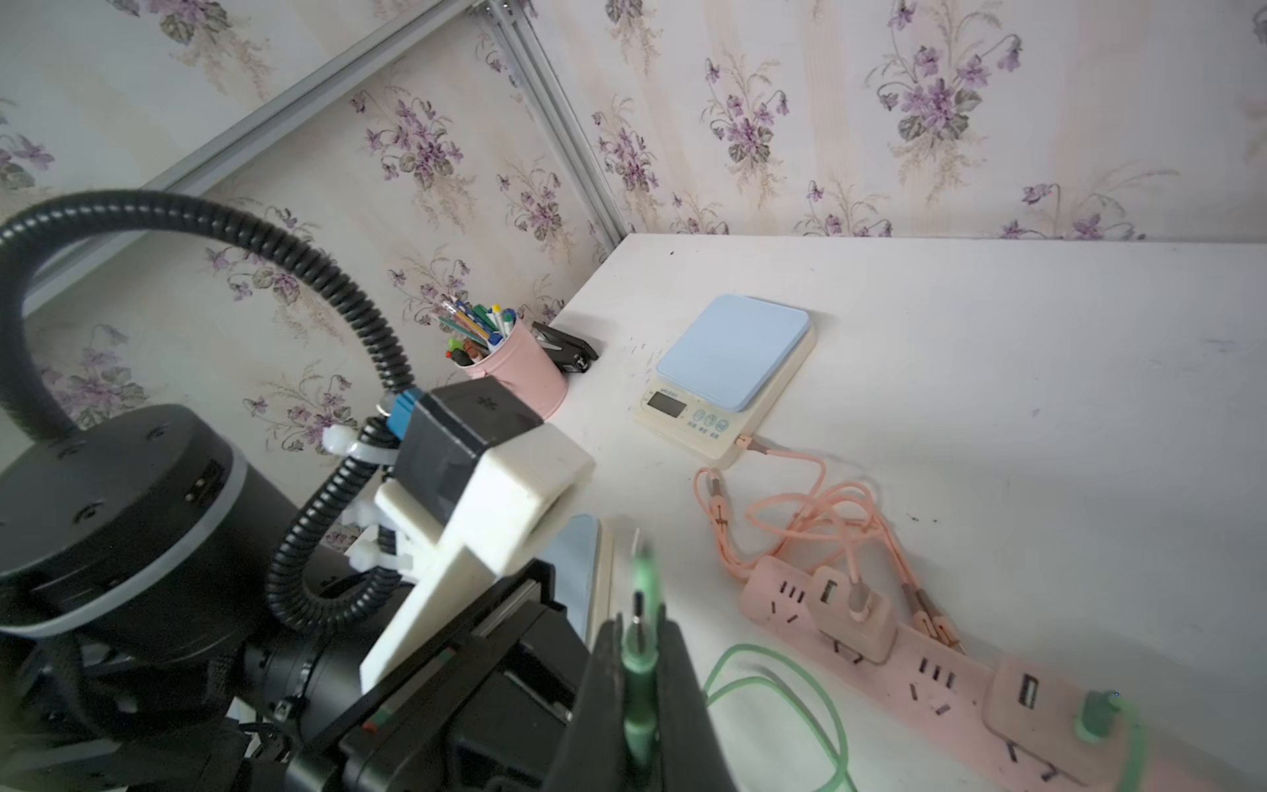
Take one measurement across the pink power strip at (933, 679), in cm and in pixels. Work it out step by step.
Real span ≈ 4.5 cm
Edges: (904, 722), (953, 651)
Span in the image = √((953 − 904)² + (722 − 651)²) = 86 px
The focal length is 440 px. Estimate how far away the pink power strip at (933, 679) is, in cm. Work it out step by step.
Depth = focal length × real span ÷ span in the image = 440 × 4.5 ÷ 86 = 23.0 cm
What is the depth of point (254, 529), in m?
0.141
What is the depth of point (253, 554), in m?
0.142
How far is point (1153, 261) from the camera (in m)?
0.356
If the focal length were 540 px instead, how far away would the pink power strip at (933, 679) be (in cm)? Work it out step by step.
Depth = focal length × real span ÷ span in the image = 540 × 4.5 ÷ 86 = 28.3 cm
